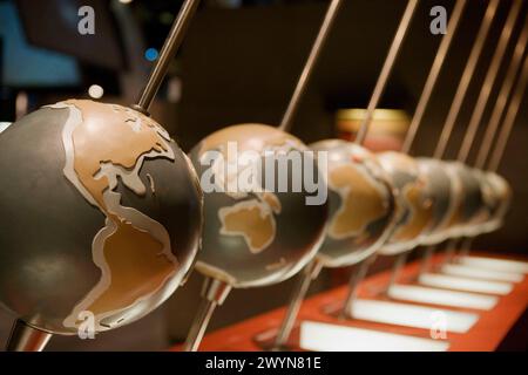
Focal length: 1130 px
As far as I can tell, the globe with continents at <258, 205> is 5 feet from the camera.
Point <319, 197> sits 5 feet from the camera.
The distance between the lens and point <209, 147> is 5 feet.
Seen from the camera, point <142, 109> lies at a depth of 4 feet.
The photo places point <114, 254> at a depth of 4 feet.
